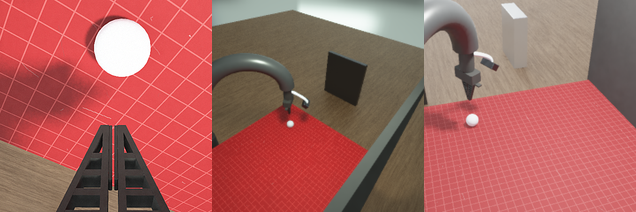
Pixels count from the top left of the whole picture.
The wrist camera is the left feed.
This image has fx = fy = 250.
The camera is separated from the ball located at (122, 47) by 16.9cm.
The camera sees the point at (35, 195) at a depth of 191.3cm.
Judging by eye, the point at (38, 21) is 20.5cm from the camera.
Between the point at (38, 21) and the ball located at (122, 47), the distance is 8.1cm.
